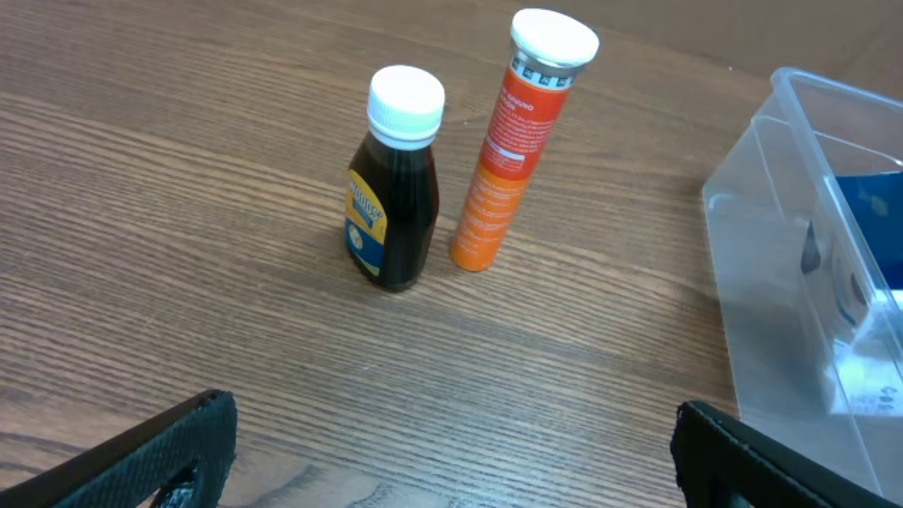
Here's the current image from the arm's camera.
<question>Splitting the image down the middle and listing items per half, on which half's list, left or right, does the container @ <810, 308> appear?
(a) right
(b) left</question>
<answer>a</answer>
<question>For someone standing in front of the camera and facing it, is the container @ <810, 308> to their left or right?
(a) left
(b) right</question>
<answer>a</answer>
